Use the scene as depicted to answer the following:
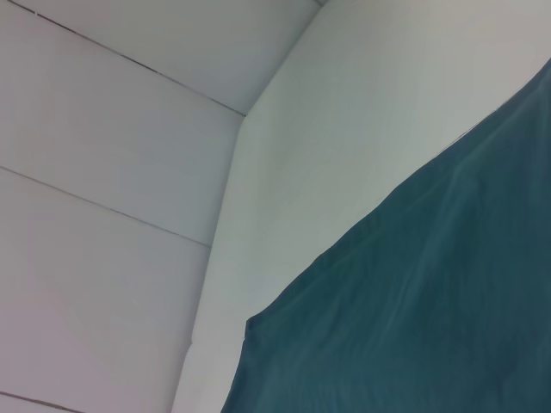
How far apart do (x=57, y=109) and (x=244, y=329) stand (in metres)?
0.666

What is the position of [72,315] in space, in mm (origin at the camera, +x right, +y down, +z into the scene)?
(-377, 194, 953)

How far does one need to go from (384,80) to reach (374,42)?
10.8cm

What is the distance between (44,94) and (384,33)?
29.54 inches

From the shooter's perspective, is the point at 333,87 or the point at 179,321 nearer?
the point at 333,87

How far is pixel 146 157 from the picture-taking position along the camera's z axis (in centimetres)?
116.6

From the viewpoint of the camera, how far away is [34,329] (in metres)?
0.914

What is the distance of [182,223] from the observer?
114.2 centimetres

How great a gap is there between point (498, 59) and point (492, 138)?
0.264 ft

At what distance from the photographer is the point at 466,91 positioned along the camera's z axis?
0.472 metres

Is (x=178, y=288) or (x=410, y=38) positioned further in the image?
(x=178, y=288)

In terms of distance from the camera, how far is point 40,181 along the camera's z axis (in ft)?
3.386

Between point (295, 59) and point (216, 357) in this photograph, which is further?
point (295, 59)

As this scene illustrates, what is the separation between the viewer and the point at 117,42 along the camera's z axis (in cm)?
119.1

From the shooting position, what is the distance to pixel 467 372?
0.344 m

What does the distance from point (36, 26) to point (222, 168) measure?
1.658ft

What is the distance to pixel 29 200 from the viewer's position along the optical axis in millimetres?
1006

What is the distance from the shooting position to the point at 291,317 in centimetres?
62.1

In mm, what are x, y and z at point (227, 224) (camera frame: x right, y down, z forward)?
(-111, 33, 1087)

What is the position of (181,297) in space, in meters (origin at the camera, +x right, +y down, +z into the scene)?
(-0.202, 0.181, 1.063)

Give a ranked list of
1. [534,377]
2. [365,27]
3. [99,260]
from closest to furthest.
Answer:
[534,377] < [365,27] < [99,260]

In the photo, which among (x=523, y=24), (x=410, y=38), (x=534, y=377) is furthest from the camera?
(x=410, y=38)

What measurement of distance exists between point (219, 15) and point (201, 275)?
0.552 m
